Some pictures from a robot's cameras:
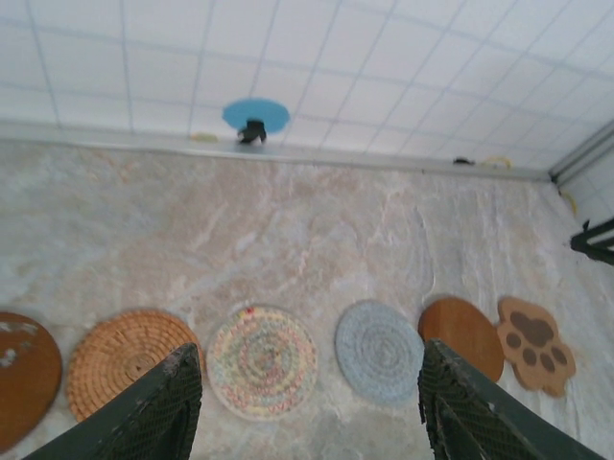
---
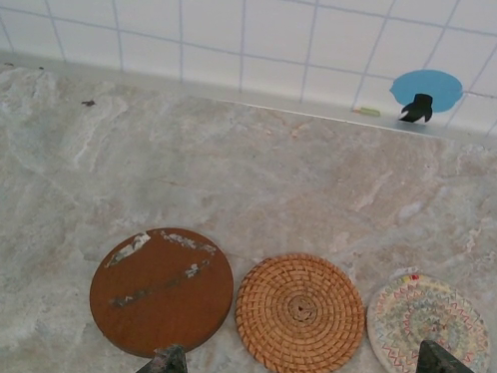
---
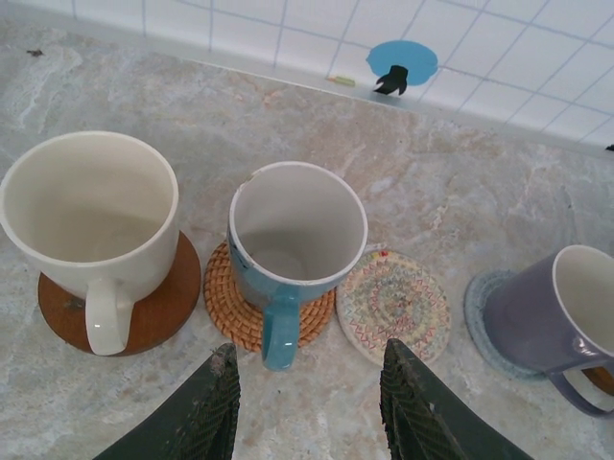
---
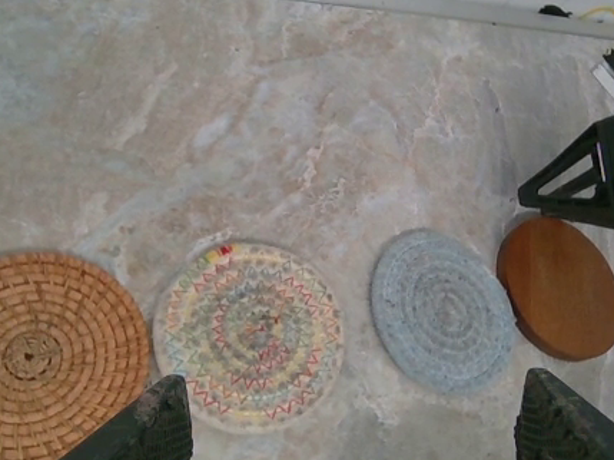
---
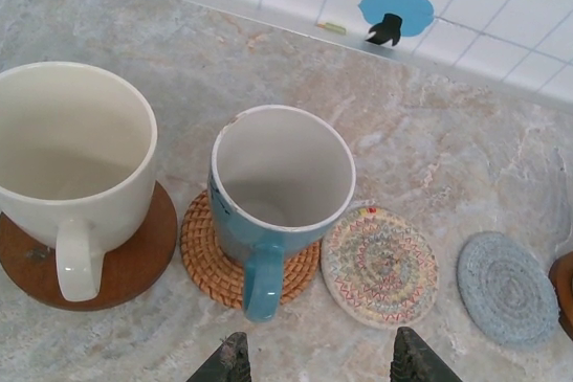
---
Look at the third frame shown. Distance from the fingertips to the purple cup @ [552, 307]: 0.246 m.
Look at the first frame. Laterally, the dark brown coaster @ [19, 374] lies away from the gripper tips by 0.220 m to the left.
